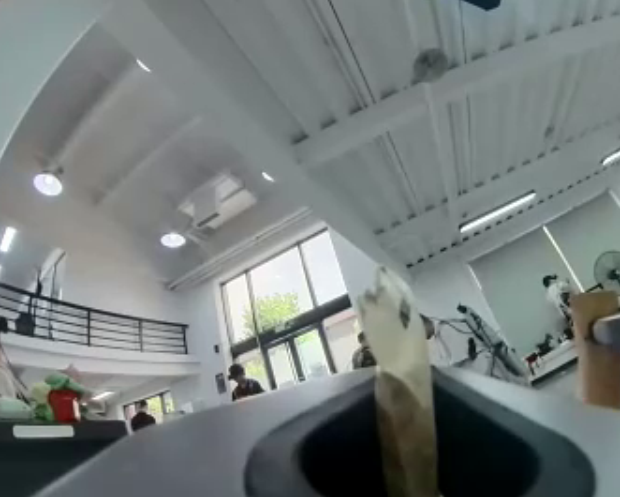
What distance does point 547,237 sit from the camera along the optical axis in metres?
4.02

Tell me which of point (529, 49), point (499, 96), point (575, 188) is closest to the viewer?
point (529, 49)

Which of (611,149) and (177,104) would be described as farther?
(177,104)

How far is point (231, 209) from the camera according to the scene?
6614 mm

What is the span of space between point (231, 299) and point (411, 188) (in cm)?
594.7

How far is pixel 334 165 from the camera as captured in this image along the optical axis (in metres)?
2.33

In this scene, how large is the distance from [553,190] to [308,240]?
5.38 m

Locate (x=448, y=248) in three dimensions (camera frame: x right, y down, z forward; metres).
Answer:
(2.566, 0.021, 4.867)

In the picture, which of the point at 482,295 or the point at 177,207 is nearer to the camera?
the point at 482,295

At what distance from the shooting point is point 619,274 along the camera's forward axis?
2677 mm

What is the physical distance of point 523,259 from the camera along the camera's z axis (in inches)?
164.22

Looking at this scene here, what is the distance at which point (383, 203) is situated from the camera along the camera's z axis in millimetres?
3000

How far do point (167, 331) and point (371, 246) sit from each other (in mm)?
6063

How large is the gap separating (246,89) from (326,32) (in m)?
0.54

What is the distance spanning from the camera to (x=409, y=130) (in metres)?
2.09

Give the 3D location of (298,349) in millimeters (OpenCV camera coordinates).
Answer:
(-299, 2152, 6099)

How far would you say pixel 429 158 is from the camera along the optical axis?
2469 millimetres

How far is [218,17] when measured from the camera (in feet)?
4.01

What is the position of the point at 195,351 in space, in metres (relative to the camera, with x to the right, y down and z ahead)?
(-2.947, 2.548, 7.220)

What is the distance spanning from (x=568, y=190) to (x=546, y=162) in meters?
2.19

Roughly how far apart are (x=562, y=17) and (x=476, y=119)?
1.13 meters

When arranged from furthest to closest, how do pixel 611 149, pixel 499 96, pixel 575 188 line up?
pixel 575 188
pixel 611 149
pixel 499 96

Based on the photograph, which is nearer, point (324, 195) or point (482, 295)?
point (324, 195)
